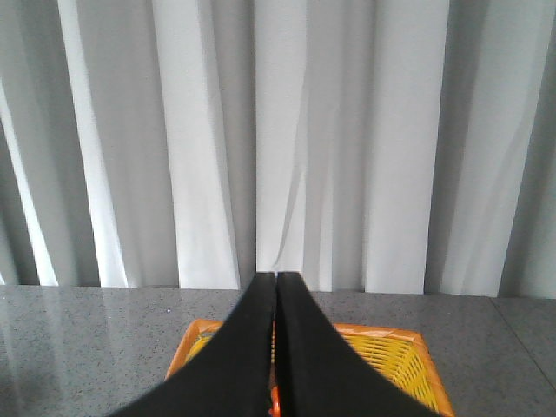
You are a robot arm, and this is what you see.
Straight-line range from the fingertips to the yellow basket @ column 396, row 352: 0.442 metres.
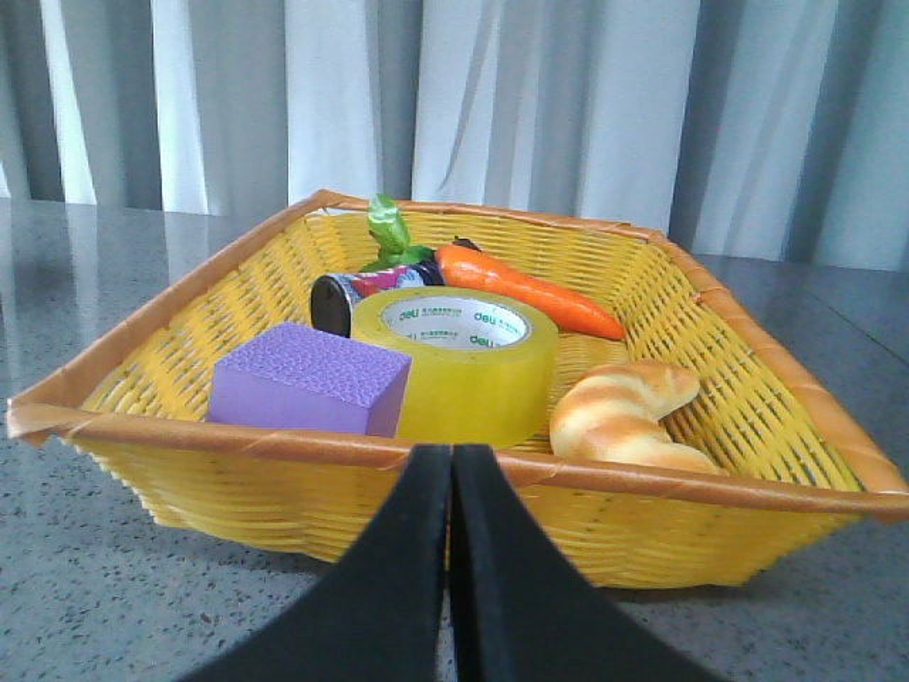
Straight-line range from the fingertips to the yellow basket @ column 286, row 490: 0.148 metres.
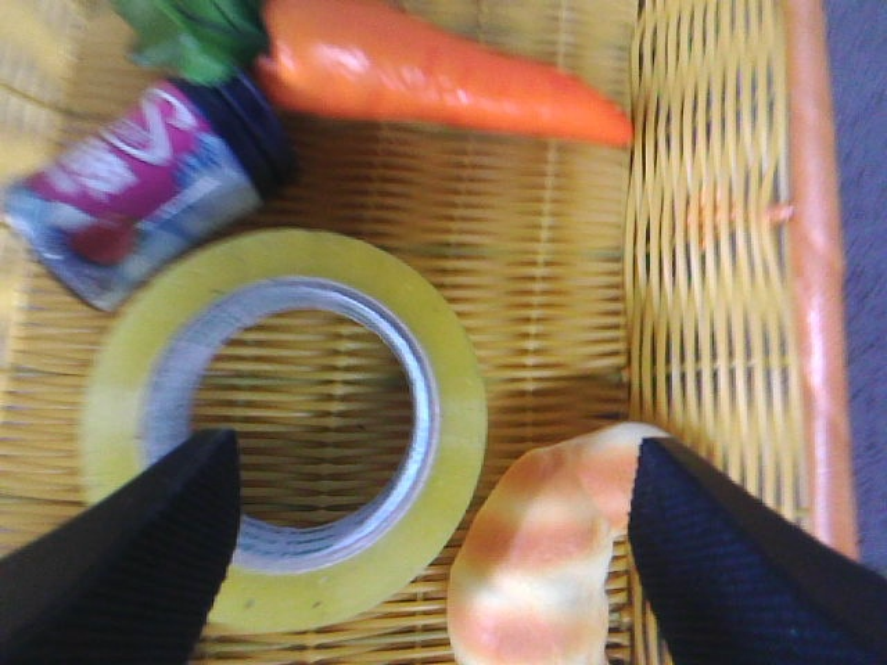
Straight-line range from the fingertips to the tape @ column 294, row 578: 0.092 metres.
